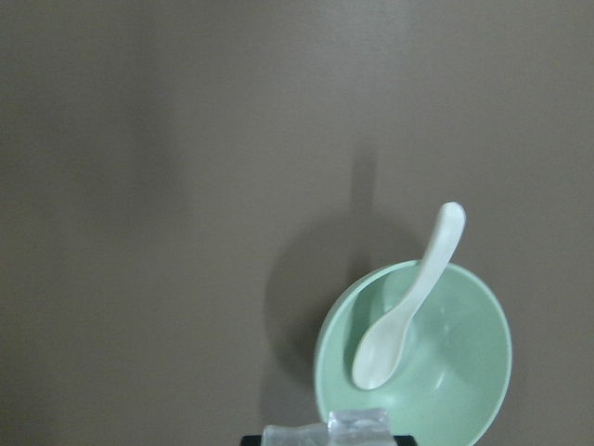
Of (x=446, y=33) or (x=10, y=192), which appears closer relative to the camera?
(x=10, y=192)

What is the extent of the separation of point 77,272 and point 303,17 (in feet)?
0.767

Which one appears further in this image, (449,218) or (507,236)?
(507,236)

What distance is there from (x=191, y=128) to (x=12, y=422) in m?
0.223

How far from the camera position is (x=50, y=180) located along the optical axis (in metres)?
0.275

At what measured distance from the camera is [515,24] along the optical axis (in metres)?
0.347

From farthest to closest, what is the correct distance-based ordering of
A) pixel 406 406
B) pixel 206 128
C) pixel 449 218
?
pixel 406 406, pixel 206 128, pixel 449 218

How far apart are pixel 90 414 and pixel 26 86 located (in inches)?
8.49

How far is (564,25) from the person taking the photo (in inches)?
14.06

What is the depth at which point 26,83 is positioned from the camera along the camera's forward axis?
0.270 metres

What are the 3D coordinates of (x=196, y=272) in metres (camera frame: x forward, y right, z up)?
(0.298, -0.070, -0.032)

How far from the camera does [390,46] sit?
1.061 ft

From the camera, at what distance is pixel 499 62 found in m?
0.345

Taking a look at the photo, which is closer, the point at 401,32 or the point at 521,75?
the point at 401,32

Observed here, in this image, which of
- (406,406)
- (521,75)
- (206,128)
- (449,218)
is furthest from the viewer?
(521,75)

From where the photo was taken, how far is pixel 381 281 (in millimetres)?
311

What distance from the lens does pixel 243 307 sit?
1.004 feet

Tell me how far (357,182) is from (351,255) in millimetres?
55

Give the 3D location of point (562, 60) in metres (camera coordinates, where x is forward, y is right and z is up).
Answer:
(0.358, 0.221, 0.137)

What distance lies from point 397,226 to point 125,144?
0.664ft

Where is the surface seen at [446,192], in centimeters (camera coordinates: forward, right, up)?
(33.8, 11.7, 2.6)

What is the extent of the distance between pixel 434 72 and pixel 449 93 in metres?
0.020

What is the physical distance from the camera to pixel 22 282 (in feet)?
0.898
